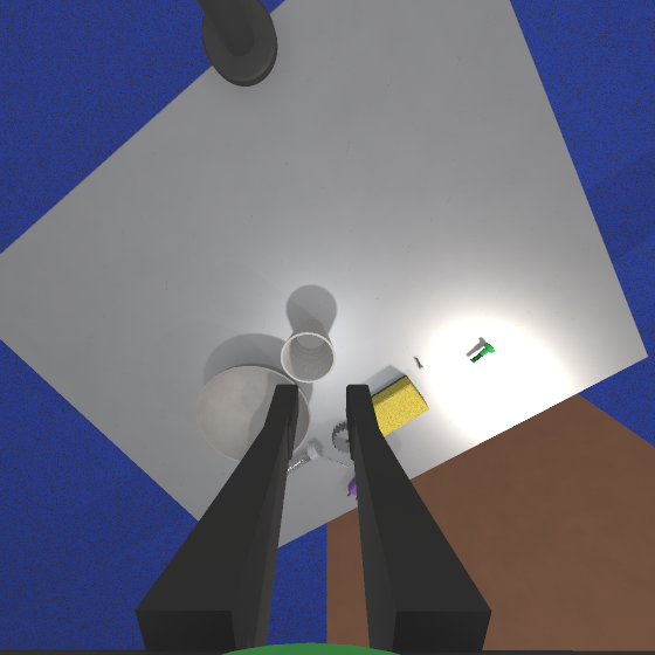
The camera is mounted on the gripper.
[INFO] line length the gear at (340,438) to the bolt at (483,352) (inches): 11.2
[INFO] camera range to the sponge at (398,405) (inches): 21.2
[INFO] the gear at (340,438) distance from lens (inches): 22.7
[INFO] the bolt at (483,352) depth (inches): 20.9
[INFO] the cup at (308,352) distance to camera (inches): 20.7
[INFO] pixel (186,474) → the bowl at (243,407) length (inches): 7.8
